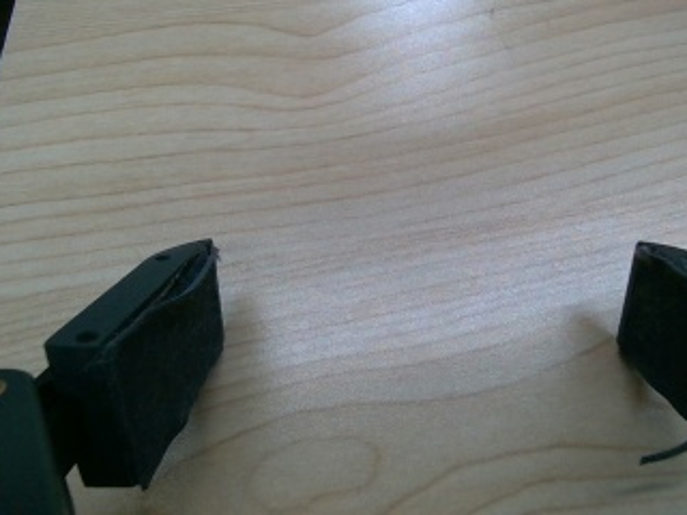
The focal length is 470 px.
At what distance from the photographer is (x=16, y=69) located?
14.1 centimetres

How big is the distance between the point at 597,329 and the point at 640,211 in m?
0.03

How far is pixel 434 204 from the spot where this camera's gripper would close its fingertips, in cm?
2.0

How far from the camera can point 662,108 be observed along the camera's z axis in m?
0.12

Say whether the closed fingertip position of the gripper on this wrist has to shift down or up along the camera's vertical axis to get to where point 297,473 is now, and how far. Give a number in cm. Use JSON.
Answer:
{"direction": "down", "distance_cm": 3.4}

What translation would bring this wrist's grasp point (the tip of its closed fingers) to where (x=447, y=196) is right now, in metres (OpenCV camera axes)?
(0.008, -0.021, 0.002)

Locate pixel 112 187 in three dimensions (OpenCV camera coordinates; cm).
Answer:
(-5.8, -1.8, 12.0)

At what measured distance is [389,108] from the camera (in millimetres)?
127

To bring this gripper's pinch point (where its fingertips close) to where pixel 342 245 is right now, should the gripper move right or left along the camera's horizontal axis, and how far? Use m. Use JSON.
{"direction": "left", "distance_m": 0.018}

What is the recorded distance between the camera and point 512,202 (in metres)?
0.11

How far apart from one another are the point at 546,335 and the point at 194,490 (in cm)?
7.6

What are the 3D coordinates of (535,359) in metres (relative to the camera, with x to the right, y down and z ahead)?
(0.040, 0.021, 0.095)

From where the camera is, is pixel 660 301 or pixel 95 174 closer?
pixel 660 301

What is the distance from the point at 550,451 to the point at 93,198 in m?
0.12

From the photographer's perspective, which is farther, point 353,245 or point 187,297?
point 353,245

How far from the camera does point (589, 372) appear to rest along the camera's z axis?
0.09 meters

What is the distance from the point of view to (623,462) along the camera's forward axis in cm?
8.5

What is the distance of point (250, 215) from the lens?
4.48 inches

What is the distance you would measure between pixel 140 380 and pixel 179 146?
0.08m

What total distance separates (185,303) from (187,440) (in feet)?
0.12

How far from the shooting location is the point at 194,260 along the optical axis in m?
0.08

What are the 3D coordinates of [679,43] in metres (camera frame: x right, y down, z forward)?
(0.101, -0.064, 0.132)

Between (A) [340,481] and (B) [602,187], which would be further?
(B) [602,187]

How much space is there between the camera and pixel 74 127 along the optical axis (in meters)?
0.13

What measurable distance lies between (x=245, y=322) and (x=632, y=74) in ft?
0.41
